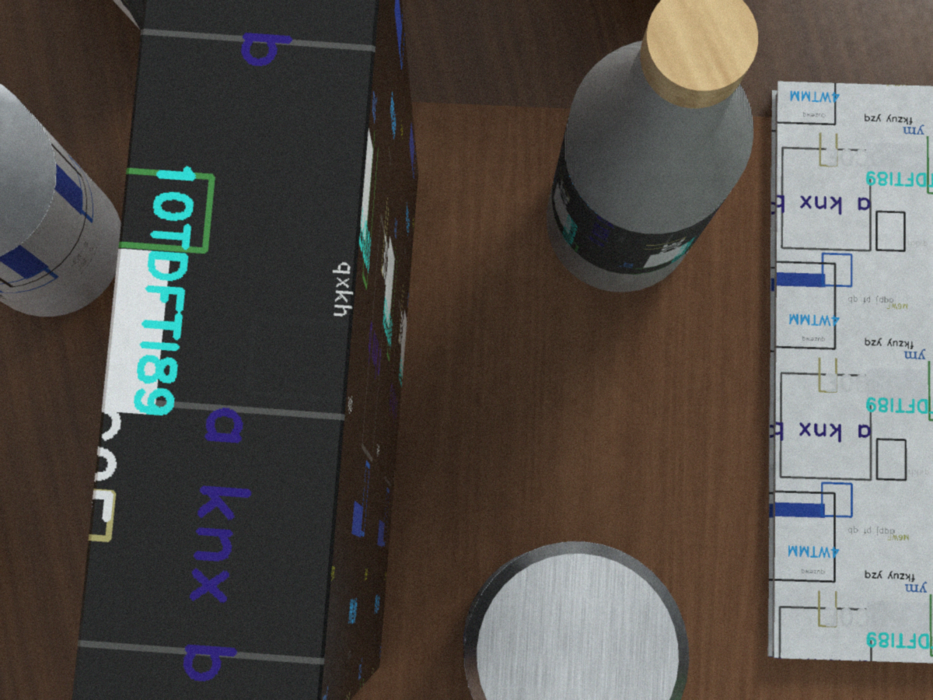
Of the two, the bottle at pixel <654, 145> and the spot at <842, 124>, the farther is the spot at <842, 124>.
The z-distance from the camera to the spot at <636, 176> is 52.2 centimetres.
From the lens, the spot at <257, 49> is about 38.7 centimetres away.
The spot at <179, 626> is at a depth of 36.9 centimetres.
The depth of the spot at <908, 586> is 64.8 centimetres.
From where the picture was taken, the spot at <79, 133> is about 68.6 centimetres away.
